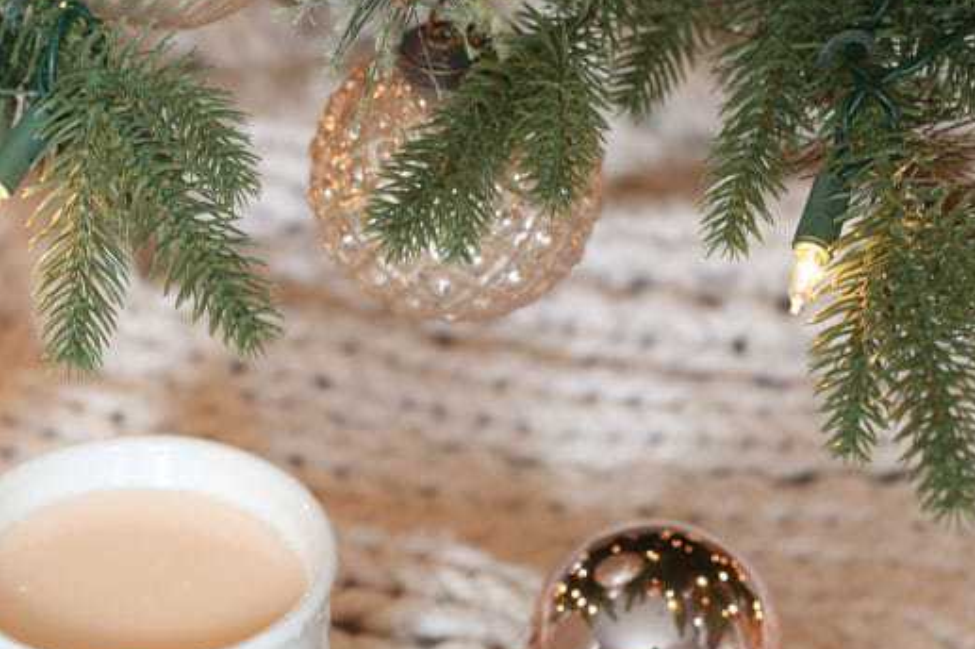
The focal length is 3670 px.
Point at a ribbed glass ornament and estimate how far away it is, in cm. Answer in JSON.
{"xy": [427, 274], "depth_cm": 90.1}
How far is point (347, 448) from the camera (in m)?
1.083
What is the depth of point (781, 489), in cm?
106.8
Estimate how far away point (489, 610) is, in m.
0.986
